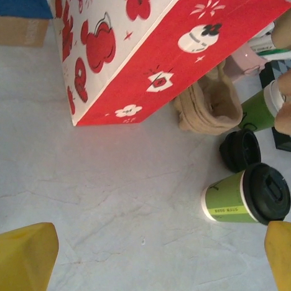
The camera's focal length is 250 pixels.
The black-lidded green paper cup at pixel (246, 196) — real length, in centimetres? Approximately 12.8 cm
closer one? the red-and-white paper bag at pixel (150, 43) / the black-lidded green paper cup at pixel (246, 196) The red-and-white paper bag
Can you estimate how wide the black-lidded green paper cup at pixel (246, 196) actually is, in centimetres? Approximately 8.1 cm
